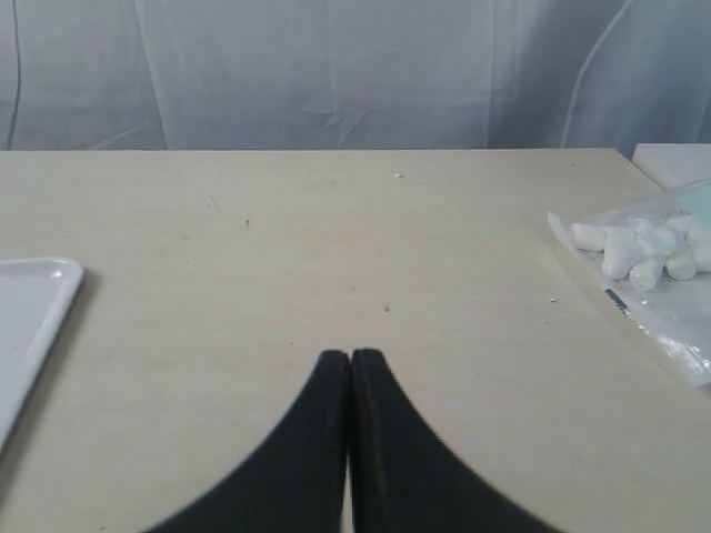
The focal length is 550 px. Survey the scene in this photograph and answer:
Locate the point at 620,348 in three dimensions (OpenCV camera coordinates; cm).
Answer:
(18.4, 7.2, 38.3)

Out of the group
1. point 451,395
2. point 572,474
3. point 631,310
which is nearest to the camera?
point 572,474

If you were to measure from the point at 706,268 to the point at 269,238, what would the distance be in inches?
14.49

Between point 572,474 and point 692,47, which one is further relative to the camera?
point 692,47

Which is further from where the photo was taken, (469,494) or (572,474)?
(572,474)

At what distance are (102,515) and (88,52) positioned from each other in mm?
652

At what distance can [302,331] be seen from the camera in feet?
1.30

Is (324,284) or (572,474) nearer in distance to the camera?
(572,474)

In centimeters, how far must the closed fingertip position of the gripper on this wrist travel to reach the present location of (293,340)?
27.4

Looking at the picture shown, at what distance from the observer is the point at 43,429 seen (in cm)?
32.0

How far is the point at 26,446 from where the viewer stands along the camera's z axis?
0.31 m

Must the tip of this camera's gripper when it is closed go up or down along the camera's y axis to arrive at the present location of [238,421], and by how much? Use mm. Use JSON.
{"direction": "down", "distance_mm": 74}

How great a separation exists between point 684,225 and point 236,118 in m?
0.58

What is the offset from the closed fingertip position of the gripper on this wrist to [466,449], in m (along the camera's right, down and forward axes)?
(0.064, 0.084, 0.191)

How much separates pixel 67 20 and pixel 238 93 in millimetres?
231

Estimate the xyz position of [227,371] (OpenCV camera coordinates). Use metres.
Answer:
(-0.083, 0.084, 0.361)

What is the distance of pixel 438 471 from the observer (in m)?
0.07

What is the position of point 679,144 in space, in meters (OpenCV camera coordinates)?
(0.414, -0.126, 0.705)

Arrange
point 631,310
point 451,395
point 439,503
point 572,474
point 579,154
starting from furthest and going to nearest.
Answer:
point 579,154 → point 631,310 → point 451,395 → point 572,474 → point 439,503

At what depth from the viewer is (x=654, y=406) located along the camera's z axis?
0.34 metres

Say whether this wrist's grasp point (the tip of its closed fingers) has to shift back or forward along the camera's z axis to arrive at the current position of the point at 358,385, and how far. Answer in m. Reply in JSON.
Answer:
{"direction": "back", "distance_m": 0.022}

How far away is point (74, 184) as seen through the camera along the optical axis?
23.88 inches

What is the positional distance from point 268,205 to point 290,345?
0.719 feet

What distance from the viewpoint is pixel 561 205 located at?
0.57m

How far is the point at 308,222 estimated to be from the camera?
534 mm

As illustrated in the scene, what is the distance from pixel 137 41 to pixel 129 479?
24.18 inches

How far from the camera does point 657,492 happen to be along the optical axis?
29.1 cm
